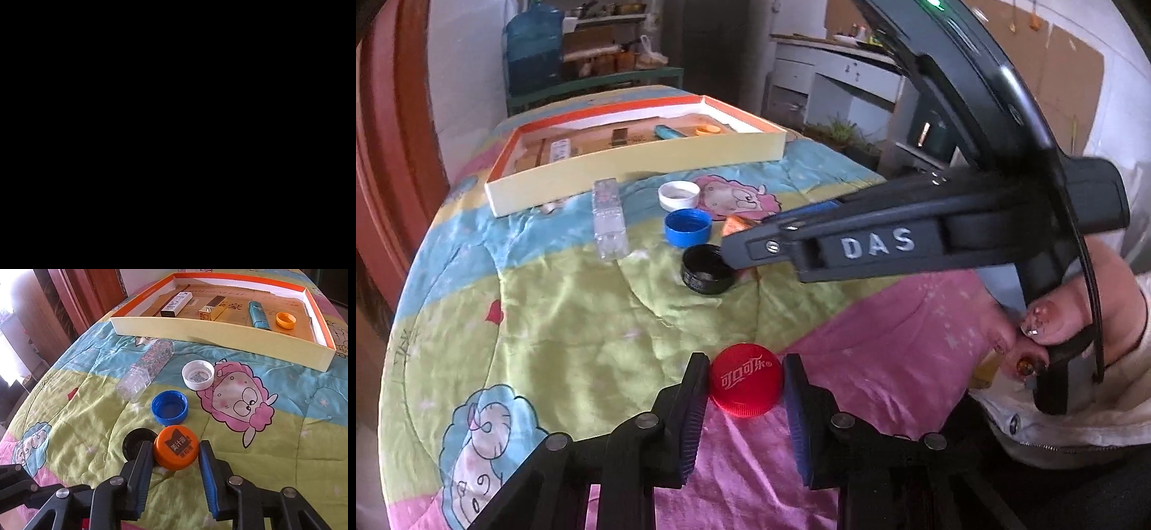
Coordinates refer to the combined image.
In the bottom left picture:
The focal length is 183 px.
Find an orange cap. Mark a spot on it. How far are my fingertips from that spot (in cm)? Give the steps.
Where the fingertips would meet: at (178, 449), depth ≈ 12.9 cm
Orange cap: at (176, 450), depth ≈ 11.2 cm
Ahead = object depth − fingertip depth = 11.2 − 12.9 = -1.7 cm
Right of the fingertips ≈ -0.1 cm
Down from the fingertips ≈ -0.4 cm
Total distance = √(ahead² + right² + down²) = √((-1.7)² + (-0.1)² + (-0.4)²) = 1.7 cm
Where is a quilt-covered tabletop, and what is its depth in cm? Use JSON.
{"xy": [312, 443], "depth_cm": 11.7}
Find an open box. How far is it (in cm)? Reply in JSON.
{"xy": [223, 331], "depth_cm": 18.4}
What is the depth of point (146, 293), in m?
0.30
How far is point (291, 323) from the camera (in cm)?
19.9
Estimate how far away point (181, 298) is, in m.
0.28
